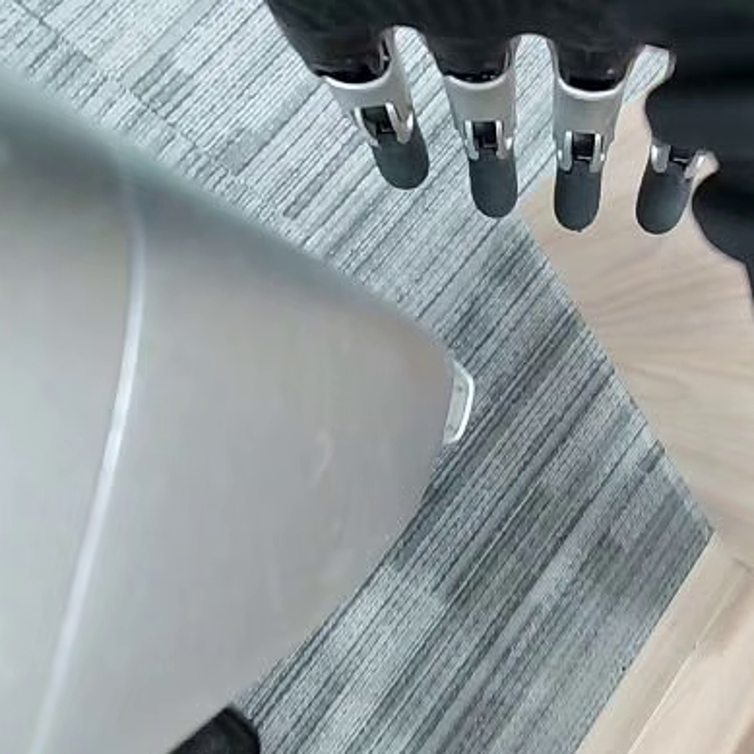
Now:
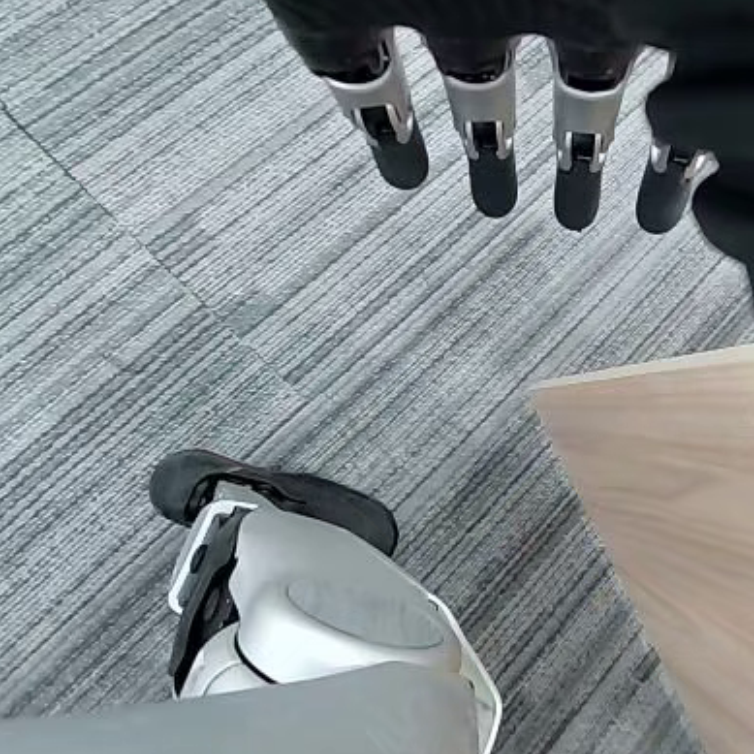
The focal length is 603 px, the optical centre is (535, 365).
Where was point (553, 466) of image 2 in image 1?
[550, 285]
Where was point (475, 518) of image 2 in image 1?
[482, 337]
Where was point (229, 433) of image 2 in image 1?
hidden
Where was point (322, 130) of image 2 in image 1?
out of view
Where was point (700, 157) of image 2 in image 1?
on the gripper
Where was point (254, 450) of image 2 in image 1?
hidden
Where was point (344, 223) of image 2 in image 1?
hidden
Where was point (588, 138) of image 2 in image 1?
on the gripper
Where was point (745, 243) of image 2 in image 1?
on the gripper
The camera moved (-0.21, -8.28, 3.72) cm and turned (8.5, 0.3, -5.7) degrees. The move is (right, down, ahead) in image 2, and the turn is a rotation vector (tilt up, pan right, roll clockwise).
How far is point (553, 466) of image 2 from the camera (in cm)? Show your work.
Same point in image 1: (550, 285)
Lens distortion: small
Without the rotation = (550, 285) rotated by (-8.5, -0.3, 5.7) degrees = (550, 376)
Disparity in y = 376 - 466 = -90 px
Pixels from centre = 376 - 365 = 11 px
Depth = (focal length * move down - pixels from centre * move ahead) / disparity = (603 * (-8.28) - 11 * 3.72) / (-90) = (-4992.84 - 40.92) / (-90) = -5033.76 / (-90) = 55.9 cm
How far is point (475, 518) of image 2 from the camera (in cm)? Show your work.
Same point in image 1: (482, 337)
Lens distortion: small
Without the rotation = (482, 337) rotated by (-8.5, -0.3, 5.7) degrees = (477, 421)
Disparity in y = 421 - 518 = -97 px
Pixels from centre = 421 - 365 = 56 px
Depth = (focal length * move down - pixels from centre * move ahead) / disparity = (603 * (-8.28) - 56 * 3.72) / (-97) = (-4992.84 - 208.32) / (-97) = -5201.16 / (-97) = 53.6 cm
